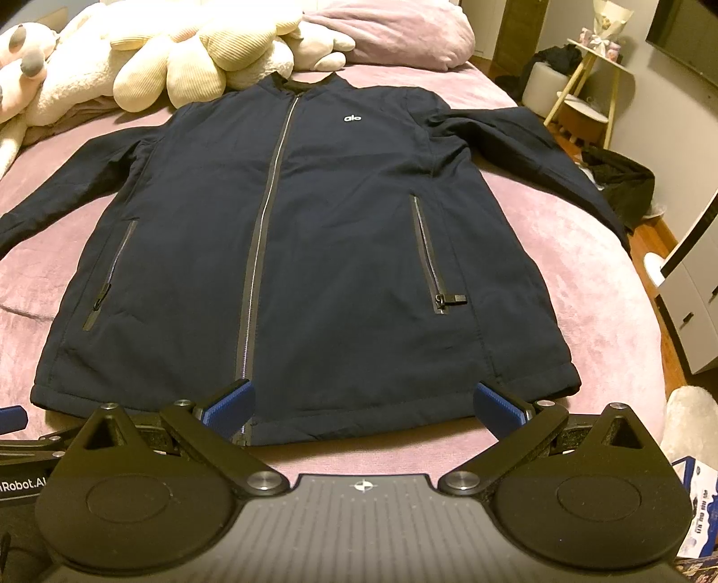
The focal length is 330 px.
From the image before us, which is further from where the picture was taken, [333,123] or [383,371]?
[333,123]

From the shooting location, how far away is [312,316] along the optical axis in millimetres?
273

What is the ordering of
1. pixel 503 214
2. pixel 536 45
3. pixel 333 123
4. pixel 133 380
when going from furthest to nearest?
pixel 536 45 > pixel 333 123 > pixel 503 214 > pixel 133 380

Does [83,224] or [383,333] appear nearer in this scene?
[383,333]

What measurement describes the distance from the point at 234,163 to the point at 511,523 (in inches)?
18.87

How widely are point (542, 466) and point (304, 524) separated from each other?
48mm

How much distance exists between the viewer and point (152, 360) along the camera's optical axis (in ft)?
0.80

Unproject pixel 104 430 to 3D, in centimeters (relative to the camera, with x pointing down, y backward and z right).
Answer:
(3.3, -6.5, -7.0)

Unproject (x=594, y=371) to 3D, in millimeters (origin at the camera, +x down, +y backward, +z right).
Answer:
(64, -266, 221)

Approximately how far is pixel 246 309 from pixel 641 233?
186.9 cm

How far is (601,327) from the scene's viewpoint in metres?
0.30

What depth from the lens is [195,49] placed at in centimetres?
50.9

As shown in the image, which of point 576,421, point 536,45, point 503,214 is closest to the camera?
point 576,421

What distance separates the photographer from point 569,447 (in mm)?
74

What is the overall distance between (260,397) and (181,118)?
54.0 cm

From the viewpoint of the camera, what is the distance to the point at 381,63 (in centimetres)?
76.7

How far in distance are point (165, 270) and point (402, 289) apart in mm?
233

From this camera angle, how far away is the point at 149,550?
0.03 metres

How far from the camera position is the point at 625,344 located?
0.935 ft

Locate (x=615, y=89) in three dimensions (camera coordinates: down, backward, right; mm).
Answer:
(-1344, -1304, 1553)

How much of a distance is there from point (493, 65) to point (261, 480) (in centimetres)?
405.4

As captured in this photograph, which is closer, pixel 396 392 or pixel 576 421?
pixel 576 421

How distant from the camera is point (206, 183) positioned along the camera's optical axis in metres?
0.38
